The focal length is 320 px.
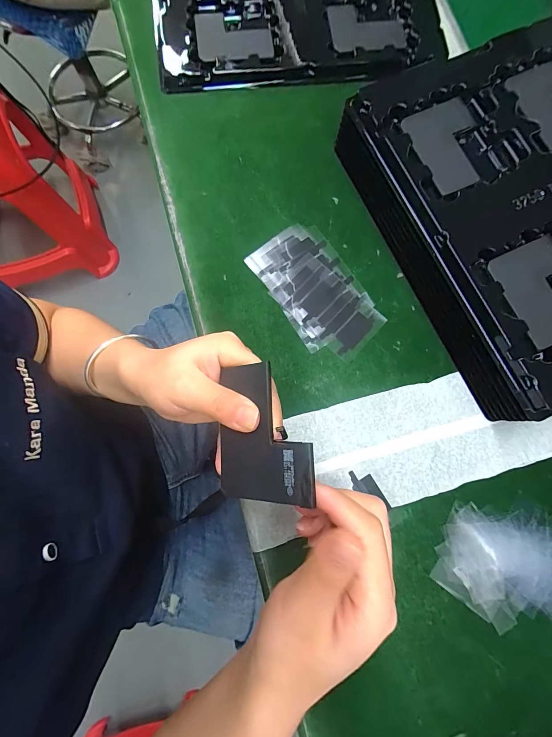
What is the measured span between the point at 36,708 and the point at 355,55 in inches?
22.66

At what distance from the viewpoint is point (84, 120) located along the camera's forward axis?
117.1 cm

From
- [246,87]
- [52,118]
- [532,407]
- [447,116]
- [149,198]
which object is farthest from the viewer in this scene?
[149,198]

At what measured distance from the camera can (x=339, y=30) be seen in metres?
0.331

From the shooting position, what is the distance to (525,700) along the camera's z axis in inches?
9.36

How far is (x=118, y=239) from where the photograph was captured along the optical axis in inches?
55.02

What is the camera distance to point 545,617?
0.245 meters

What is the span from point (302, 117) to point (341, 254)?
0.497ft

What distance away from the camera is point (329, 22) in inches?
13.11

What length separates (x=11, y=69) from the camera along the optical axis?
2.436 ft

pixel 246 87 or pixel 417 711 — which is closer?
pixel 417 711

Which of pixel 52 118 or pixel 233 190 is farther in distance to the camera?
pixel 52 118

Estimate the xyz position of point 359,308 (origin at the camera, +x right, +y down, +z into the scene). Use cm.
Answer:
(7.5, -5.4, 28.8)

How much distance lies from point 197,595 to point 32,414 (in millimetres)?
356

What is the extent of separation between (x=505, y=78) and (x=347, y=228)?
0.568ft

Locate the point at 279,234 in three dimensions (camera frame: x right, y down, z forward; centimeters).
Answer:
(0.3, -12.5, 29.8)

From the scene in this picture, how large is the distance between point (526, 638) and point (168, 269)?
160.9 centimetres

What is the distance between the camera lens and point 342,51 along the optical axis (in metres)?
0.330

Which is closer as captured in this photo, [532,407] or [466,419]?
[532,407]

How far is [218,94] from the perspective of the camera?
325 millimetres

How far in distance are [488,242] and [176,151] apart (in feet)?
0.954

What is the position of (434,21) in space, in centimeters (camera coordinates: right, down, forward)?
(16.4, -35.8, 33.0)

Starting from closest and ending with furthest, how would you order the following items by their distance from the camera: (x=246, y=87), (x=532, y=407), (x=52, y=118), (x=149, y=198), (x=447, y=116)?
(x=532, y=407) < (x=447, y=116) < (x=246, y=87) < (x=52, y=118) < (x=149, y=198)
